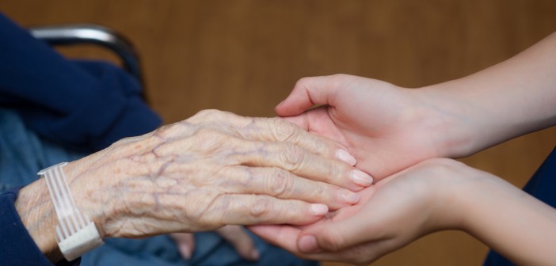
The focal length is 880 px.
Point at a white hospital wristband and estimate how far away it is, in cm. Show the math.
Location: (70, 217)
Opposite edges: (50, 166), (83, 252)
Size in the image = sqrt((83 - 50)**2 + (252 - 166)**2) = 92 px
Actual size ~ 5.6 cm
Distance = focal length * actual size / size in the image = 880 * 5.6 / 92 = 53.6 cm
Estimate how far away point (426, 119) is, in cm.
59.7
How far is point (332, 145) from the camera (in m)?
0.615
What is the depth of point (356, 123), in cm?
60.8
